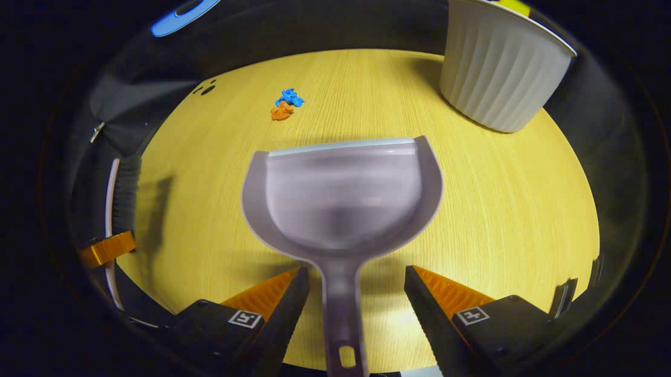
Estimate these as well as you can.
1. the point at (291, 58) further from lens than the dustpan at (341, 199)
Yes.
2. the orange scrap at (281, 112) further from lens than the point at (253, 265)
Yes.
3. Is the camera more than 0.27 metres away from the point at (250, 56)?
Yes.
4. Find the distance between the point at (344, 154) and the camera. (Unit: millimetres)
~197 millimetres.
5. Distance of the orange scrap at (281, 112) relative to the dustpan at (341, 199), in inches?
~7.5 inches.
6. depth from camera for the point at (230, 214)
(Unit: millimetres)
~217 millimetres.
